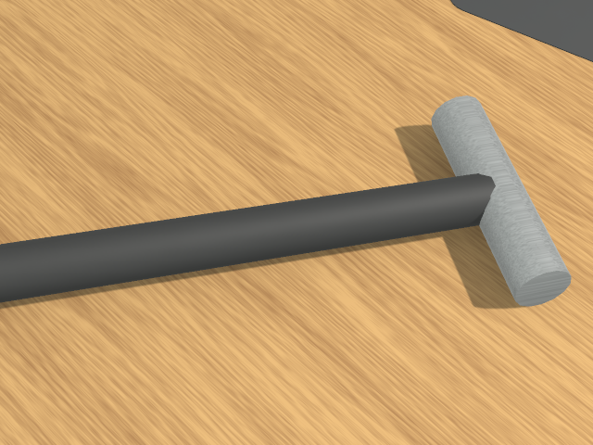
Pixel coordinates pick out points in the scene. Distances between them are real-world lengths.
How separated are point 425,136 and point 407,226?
0.255 ft

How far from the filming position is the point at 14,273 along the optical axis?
437 millimetres

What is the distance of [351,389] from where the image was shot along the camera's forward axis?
1.458 ft

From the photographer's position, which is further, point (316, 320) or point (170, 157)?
point (170, 157)

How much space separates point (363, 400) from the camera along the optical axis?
1.450ft

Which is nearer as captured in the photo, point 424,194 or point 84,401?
point 84,401

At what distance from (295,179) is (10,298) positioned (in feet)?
0.490

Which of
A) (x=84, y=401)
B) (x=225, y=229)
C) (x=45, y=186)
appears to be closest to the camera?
(x=84, y=401)

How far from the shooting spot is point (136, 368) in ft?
1.445

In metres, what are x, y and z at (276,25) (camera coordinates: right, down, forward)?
(-0.011, -0.109, 0.585)

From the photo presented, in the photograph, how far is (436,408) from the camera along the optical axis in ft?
1.454

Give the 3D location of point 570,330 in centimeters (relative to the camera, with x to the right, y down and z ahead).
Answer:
(12.3, 4.9, 47.5)

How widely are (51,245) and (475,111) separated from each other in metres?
0.216

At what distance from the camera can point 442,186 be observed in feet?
1.599

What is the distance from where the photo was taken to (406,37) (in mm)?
589

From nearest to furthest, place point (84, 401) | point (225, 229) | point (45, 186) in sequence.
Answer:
point (84, 401) → point (225, 229) → point (45, 186)

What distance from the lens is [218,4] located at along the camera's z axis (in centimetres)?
59.1

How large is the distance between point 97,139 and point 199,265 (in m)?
0.100

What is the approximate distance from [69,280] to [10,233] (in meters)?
0.051

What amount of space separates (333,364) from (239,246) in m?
0.066

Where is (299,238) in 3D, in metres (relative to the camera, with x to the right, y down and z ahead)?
(0.001, 0.007, 0.468)

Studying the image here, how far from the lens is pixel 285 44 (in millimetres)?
576
